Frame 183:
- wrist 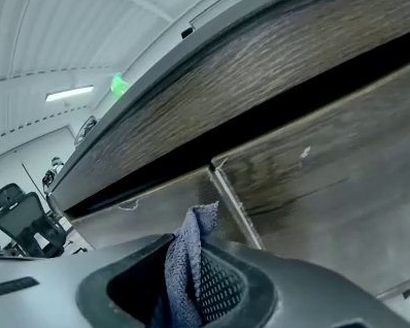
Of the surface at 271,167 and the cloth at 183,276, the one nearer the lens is the cloth at 183,276.
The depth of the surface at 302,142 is 11.4 cm.
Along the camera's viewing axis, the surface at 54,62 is 162.7 cm out.
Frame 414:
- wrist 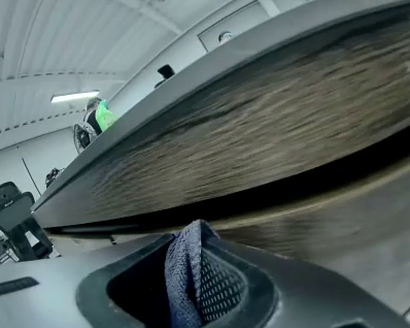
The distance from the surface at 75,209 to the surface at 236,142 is 19.7 cm.
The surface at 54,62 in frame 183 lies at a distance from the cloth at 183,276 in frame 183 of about 349.3 cm.
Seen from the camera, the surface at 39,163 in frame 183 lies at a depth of 260.3 cm.
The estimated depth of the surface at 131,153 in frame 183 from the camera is 14.5 cm.
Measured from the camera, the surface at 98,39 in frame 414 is 185.4 cm away.
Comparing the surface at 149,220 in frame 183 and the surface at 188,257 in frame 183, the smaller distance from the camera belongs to the surface at 188,257 in frame 183.
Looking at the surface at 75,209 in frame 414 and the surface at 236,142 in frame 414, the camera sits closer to the surface at 236,142 in frame 414.
